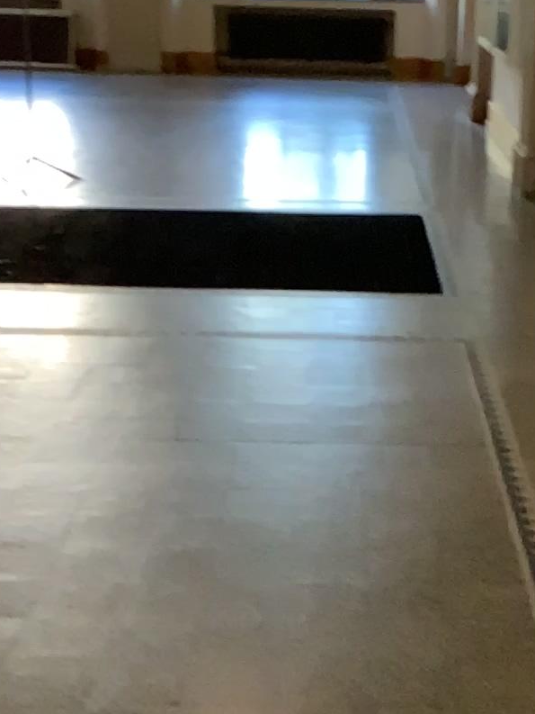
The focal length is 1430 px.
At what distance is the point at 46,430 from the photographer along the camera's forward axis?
4580 mm

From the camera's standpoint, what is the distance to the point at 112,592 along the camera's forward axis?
3.48m

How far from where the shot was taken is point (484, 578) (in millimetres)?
3561

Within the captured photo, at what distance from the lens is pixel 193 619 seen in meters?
3.35

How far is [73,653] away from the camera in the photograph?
3189 mm
